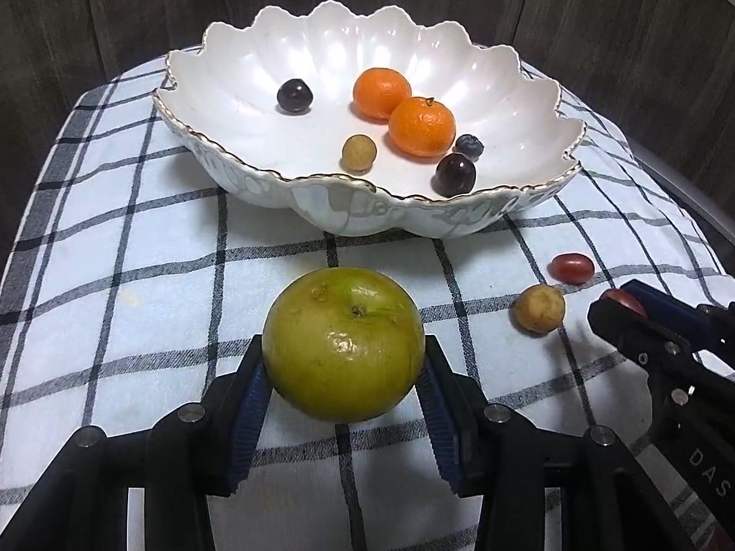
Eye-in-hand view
Q: Can you estimate how wide the green apple seen at [342, 338] actually is?
A: The green apple seen at [342, 338] measures 4.4 centimetres across.
Q: Distance of the checked cloth seen at [139, 282] relative to the green apple seen at [342, 338]?
A: The distance of the green apple seen at [342, 338] from the checked cloth seen at [139, 282] is about 13.8 centimetres.
Q: Please compute the straight-line distance between the white scalloped bowl seen at [273, 157] and the blueberry seen at [465, 144].
A: The estimated distance from the blueberry seen at [465, 144] to the white scalloped bowl seen at [273, 157] is 13.6 centimetres.
Q: Depth comparison between the checked cloth seen at [139, 282] and the blueberry seen at [465, 144]: which is farther?
A: As for the checked cloth seen at [139, 282] and the blueberry seen at [465, 144], the farther away is the blueberry.
